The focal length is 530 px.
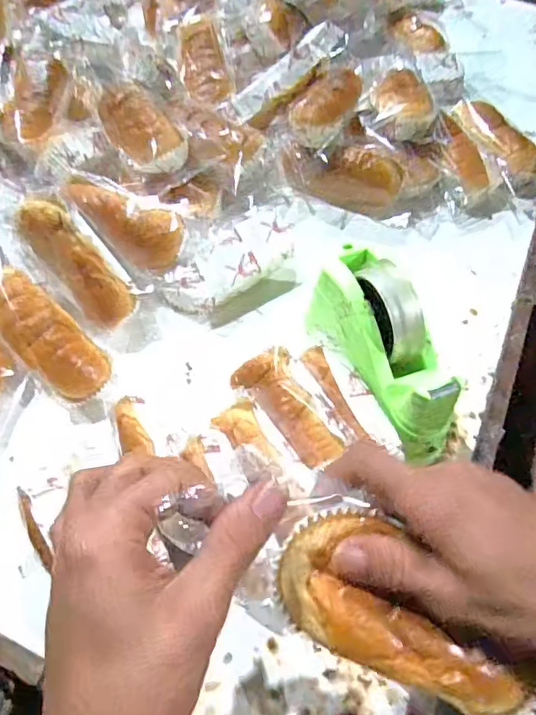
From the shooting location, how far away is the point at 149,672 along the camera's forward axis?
187 mm

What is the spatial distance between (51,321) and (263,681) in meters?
0.353

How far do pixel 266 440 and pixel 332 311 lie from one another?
0.458 feet

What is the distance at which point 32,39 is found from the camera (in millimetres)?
656

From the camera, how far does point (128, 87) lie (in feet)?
2.029

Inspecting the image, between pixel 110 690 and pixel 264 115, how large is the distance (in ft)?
2.091

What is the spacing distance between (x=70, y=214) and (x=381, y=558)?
434 mm

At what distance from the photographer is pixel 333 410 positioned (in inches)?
18.17

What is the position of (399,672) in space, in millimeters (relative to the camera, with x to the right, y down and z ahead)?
(59, 140, 238)

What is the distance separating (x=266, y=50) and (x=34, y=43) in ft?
0.957

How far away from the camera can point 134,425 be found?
433mm

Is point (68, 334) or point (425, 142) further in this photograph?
point (425, 142)

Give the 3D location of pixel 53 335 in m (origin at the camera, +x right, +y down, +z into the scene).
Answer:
(-0.197, -0.020, 0.491)

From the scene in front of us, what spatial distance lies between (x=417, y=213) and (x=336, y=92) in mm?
169

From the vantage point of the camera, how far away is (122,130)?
0.607 m

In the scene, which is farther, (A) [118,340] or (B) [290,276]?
(B) [290,276]

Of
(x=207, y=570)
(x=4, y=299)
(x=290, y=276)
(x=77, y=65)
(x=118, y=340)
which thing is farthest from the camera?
(x=77, y=65)

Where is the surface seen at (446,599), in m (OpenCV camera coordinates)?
(0.076, 0.103, 0.228)

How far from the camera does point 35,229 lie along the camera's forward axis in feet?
1.676

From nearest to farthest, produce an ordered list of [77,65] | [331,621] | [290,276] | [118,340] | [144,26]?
[331,621]
[118,340]
[290,276]
[77,65]
[144,26]

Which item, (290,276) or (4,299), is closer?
(4,299)

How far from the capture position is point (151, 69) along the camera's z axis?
2.024 ft

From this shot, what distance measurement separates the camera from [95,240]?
0.525 metres
